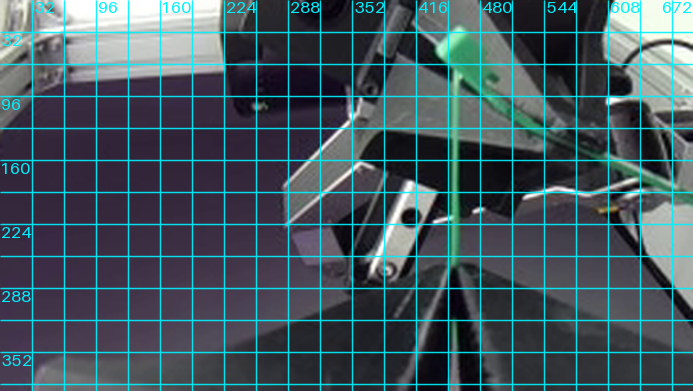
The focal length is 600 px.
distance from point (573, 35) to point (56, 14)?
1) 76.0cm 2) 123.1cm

1

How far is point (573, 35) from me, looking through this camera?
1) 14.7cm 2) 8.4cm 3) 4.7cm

1

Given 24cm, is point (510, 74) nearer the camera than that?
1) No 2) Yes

2

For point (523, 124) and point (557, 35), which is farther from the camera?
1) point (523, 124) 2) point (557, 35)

2

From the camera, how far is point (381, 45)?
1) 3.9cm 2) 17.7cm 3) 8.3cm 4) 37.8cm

2

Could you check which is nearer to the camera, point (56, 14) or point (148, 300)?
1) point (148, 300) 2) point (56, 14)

2

